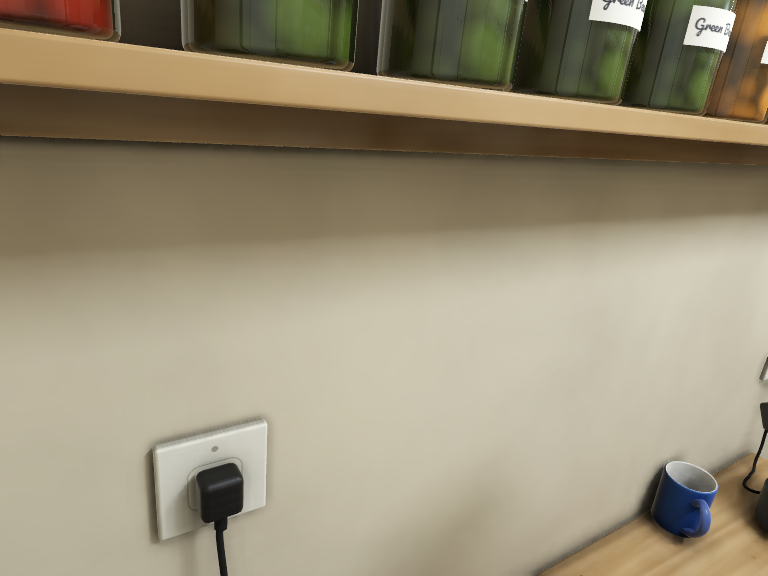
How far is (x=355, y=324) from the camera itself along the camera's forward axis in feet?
1.442

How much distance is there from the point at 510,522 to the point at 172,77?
672 millimetres

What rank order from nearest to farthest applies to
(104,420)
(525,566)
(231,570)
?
(104,420)
(231,570)
(525,566)

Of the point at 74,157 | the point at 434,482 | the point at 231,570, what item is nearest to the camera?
the point at 74,157

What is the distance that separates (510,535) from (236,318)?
52.0 cm

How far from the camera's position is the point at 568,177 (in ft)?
1.701

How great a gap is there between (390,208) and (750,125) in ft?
0.948

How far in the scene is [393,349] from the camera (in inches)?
18.58

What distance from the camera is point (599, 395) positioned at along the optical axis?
0.698 m

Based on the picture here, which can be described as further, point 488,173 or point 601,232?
point 601,232

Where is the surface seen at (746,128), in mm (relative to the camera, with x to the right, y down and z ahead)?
(283, -124, 411)

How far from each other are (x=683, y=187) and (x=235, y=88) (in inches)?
23.77

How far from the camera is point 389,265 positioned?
43.7cm

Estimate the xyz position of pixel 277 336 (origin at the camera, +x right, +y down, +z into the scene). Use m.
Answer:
(-0.081, 0.037, 0.403)

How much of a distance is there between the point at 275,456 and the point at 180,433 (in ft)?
0.286

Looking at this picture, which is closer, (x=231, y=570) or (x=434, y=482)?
(x=231, y=570)

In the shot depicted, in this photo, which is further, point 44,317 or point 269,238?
point 269,238

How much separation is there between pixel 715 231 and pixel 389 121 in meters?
0.561

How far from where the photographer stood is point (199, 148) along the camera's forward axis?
12.87 inches

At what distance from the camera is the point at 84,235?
0.309 m

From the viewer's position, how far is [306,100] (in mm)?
218

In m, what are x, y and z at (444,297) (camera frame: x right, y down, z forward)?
(0.056, 0.009, 0.484)

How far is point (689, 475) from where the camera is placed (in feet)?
2.962
